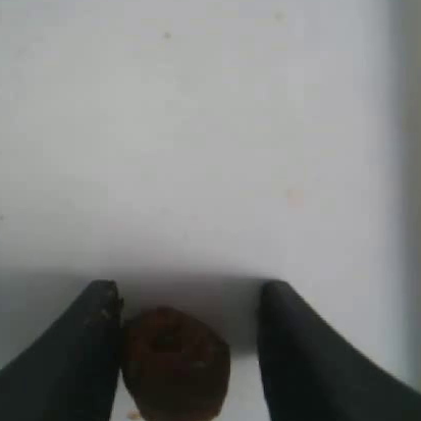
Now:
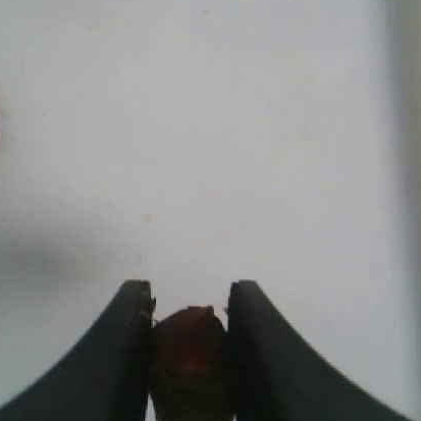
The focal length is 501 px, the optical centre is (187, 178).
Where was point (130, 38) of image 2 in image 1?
[74, 72]
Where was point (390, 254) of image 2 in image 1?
[387, 345]
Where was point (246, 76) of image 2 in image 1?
[219, 128]
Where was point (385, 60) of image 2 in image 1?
[391, 117]
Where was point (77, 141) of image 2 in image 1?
[3, 197]
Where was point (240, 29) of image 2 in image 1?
[213, 69]
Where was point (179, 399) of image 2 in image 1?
moved
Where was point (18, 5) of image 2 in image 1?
out of view
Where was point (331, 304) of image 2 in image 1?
hidden
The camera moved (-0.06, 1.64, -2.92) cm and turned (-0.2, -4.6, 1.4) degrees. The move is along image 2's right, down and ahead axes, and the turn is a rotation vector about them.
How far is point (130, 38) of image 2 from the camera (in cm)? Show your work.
Match in image 1: (74, 72)
Lens distortion: small
With the camera's turn undone = (74, 72) rotated by (0.2, 4.6, -1.4) degrees = (113, 74)
Parallax in y = 74 - 38 = 36 px
Pixels from centre = 74 - 178 = -104 px
Depth = (focal length * move down - pixels from centre * move ahead) / parallax = (501 * 1.64 - (-104) * (-2.92)) / 36 = (821.64 - 303.68) / 36 = 517.96 / 36 = 14.4 cm
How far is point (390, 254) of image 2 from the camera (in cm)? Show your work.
Match in image 1: (387, 345)
Lens distortion: small
With the camera's turn undone = (387, 345) rotated by (0.2, 4.6, -1.4) degrees = (439, 344)
Parallax in y = 344 - 254 = 90 px
Pixels from centre = 344 - 178 = 166 px
Depth = (focal length * move down - pixels from centre * move ahead) / parallax = (501 * 1.64 - 166 * (-2.92)) / 90 = (821.64 - (-484.72)) / 90 = 1306.36 / 90 = 14.5 cm
